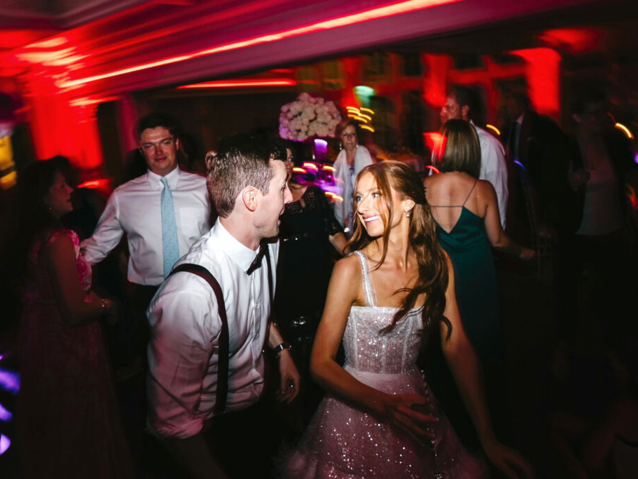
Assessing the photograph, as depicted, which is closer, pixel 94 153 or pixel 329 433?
pixel 329 433

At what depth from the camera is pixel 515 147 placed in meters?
4.54

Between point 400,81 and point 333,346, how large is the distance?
557cm

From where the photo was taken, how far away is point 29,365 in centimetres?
223

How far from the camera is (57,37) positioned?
5.73 m

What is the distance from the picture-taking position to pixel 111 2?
4631mm

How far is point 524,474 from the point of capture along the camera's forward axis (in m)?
1.36

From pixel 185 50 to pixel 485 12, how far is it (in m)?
3.64

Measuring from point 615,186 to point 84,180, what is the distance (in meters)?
7.44

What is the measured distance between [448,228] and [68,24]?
4.93 m

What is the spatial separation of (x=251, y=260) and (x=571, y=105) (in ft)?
16.7

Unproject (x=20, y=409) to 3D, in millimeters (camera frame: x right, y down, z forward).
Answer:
(-1459, 833, 2271)

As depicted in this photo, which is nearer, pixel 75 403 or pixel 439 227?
pixel 75 403

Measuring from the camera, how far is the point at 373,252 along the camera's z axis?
5.17 feet

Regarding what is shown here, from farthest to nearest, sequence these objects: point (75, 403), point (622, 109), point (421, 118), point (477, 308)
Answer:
point (421, 118) > point (622, 109) > point (477, 308) > point (75, 403)

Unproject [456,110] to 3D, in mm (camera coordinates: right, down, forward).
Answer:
(1168, -1089, 3853)

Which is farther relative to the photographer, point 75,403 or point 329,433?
point 75,403

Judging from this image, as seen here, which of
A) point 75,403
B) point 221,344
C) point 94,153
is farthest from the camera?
point 94,153

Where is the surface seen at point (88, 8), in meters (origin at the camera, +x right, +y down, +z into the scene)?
(-2.40, -2.40, 4.82)

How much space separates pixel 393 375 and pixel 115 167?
7329mm

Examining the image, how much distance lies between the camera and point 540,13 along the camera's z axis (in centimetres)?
271

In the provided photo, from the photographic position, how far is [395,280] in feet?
5.11

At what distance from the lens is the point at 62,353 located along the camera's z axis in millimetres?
2224
